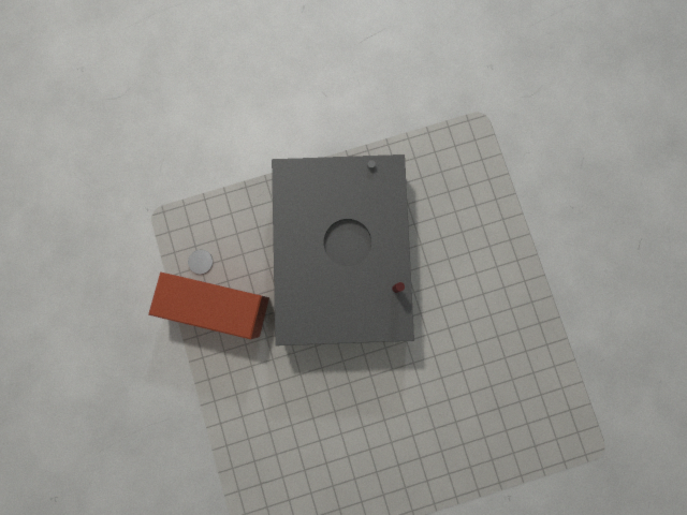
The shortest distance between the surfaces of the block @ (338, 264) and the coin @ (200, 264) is 0.06 meters.
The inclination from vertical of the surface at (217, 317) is 90°.
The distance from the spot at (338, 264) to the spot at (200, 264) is 0.13 meters.
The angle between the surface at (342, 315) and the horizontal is 0°.
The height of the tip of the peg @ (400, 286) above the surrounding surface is 0.03 meters.
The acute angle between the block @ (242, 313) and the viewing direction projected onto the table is 75°.
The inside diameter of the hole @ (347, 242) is 0.04 meters.
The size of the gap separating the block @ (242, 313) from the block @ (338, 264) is 0.01 meters.
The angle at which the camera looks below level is 83°.
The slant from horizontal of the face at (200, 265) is 0°.
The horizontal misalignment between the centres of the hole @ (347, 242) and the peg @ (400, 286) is 0.05 meters.
